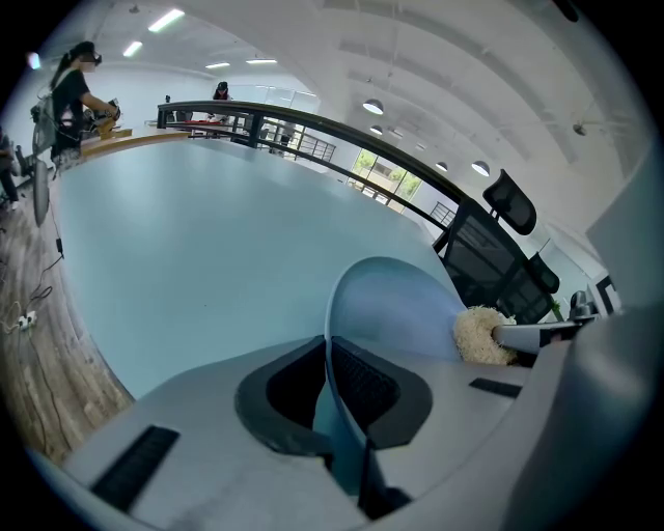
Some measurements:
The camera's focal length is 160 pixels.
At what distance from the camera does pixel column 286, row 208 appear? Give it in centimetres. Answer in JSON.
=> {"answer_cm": 29.0}
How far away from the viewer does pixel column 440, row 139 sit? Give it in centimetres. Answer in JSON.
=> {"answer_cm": 373.3}
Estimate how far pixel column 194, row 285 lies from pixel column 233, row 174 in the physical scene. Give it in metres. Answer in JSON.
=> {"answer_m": 0.335}
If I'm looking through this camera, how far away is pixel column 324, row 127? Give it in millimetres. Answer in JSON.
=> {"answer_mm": 696}
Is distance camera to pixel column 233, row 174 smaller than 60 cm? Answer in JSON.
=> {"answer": true}
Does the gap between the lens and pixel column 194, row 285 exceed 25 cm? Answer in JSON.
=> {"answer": false}
